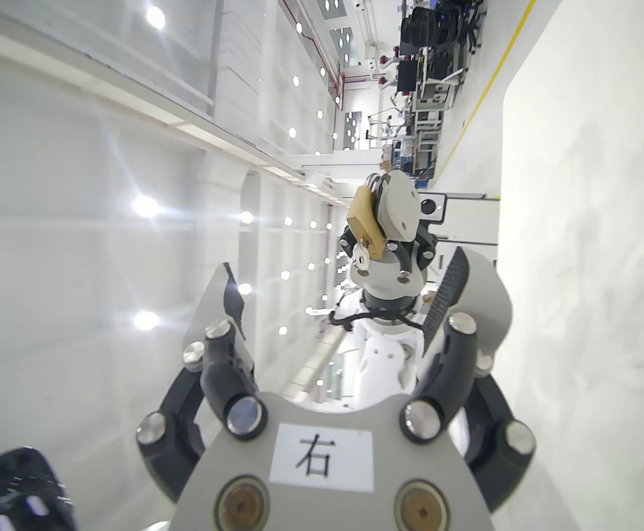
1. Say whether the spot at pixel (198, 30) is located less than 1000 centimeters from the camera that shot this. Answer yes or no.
yes
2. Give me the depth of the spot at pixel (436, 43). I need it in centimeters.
It's roughly 319.9 centimeters from the lens.
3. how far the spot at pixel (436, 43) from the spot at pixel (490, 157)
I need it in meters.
Straight line: 1.988 meters.
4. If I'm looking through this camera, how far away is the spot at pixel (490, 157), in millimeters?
2619 millimeters, roughly.
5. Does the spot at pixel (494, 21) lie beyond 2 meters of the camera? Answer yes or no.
yes
